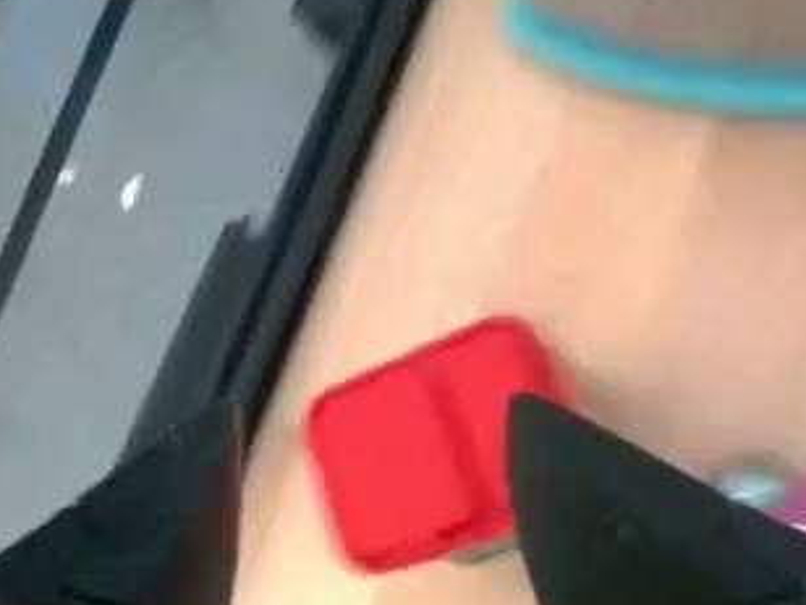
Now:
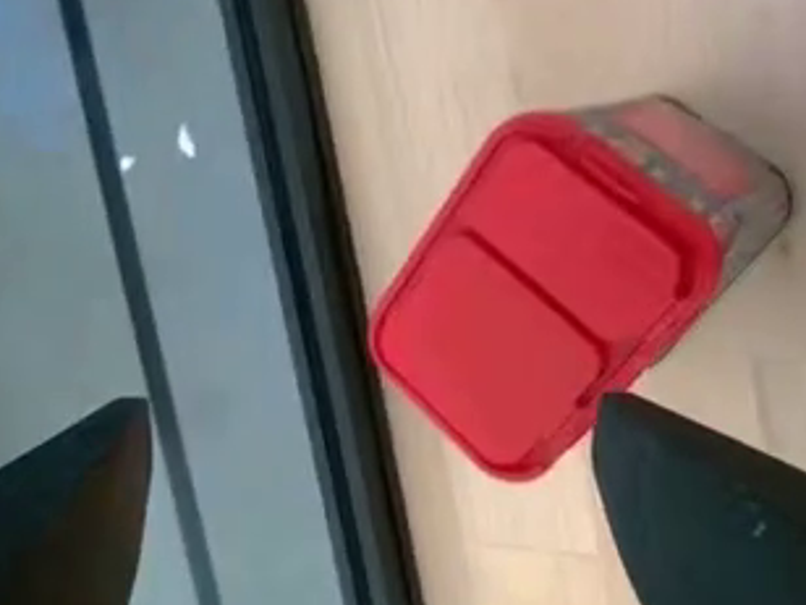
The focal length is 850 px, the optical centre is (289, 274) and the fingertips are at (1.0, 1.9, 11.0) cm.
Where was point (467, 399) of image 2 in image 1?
[359, 493]
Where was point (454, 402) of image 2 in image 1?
[348, 490]
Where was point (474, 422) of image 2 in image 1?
[355, 512]
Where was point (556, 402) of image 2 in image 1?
[426, 523]
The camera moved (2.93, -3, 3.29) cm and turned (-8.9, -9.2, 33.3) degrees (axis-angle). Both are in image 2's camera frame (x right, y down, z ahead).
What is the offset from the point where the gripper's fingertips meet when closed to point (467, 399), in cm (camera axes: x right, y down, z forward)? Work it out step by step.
Same point in image 1: (359, 493)
Lens distortion: small
With the camera's turn undone = (359, 493) rotated by (8.9, 9.2, -33.3) degrees = (563, 255)
Disparity in y = 255 - 399 = -144 px
Pixels from centre = 255 - 274 = -19 px
Depth = (focal length * move down - pixels from centre * move ahead) / disparity = (850 * (-3) - (-19) * 3.29) / (-144) = (-2550 - (-62.51)) / (-144) = -2487.49 / (-144) = 17.3 cm
Right of the camera = (x - centre x) * depth / focal length = (467 - 289) * 17.3 / 850 = 3.6 cm
Down from the camera = (y - centre y) * depth / focal length = (399 - 274) * 17.3 / 850 = 2.5 cm
From the fingertips = (right, down, depth) - fingertips = (3.6, 2.5, 17.3) - (1.0, 1.9, 11.0) = (2.6, 0.6, 6.3) cm
Between the fingers? no
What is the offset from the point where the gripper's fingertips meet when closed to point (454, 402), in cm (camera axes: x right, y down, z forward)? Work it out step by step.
Same point in image 1: (348, 490)
Lens distortion: small
With the camera's turn undone = (348, 490) rotated by (8.9, 9.2, -33.3) degrees = (552, 259)
Disparity in y = 259 - 402 = -143 px
Pixels from centre = 259 - 274 = -15 px
Depth = (focal length * move down - pixels from centre * move ahead) / disparity = (850 * (-3) - (-15) * 3.29) / (-143) = (-2550 - (-49.35)) / (-143) = -2500.65 / (-143) = 17.5 cm
Right of the camera = (x - centre x) * depth / focal length = (454 - 289) * 17.5 / 850 = 3.4 cm
Down from the camera = (y - centre y) * depth / focal length = (402 - 274) * 17.5 / 850 = 2.6 cm
From the fingertips = (right, down, depth) - fingertips = (3.4, 2.6, 17.5) - (1.0, 1.9, 11.0) = (2.4, 0.7, 6.5) cm
Between the fingers? no
